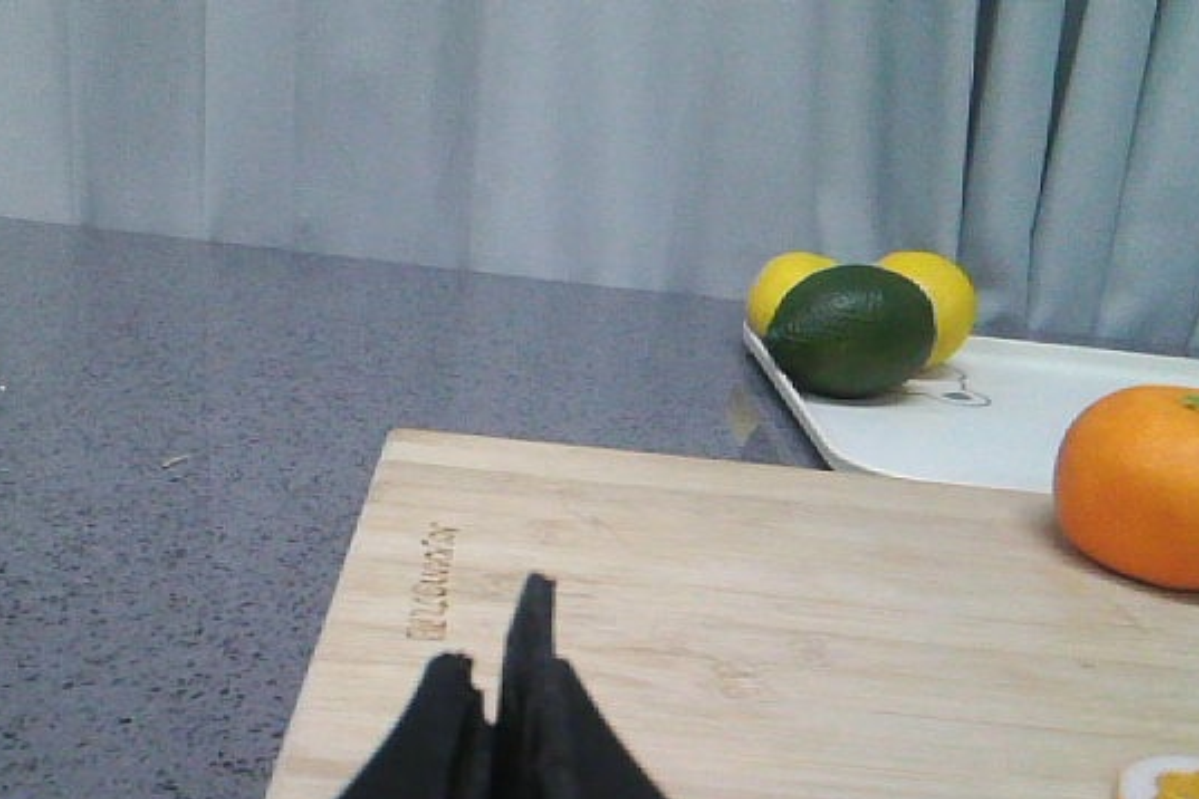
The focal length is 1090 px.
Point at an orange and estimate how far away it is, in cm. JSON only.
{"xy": [1142, 456], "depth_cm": 34.6}
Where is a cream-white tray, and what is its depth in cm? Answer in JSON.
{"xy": [983, 422], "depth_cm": 54.7}
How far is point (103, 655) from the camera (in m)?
0.285
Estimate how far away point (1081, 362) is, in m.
0.672
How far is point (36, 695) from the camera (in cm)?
26.6
